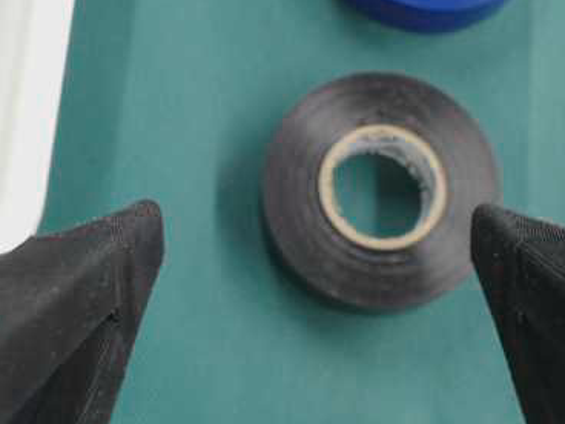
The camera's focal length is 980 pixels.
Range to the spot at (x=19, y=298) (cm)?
11.1 centimetres
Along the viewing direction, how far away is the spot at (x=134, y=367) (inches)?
10.9 inches
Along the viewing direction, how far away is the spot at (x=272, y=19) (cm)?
31.0 centimetres
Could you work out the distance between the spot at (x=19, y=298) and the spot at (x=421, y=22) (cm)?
22.1 centimetres
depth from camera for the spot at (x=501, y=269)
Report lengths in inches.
5.9 inches
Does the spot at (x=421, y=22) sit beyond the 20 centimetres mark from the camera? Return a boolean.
true
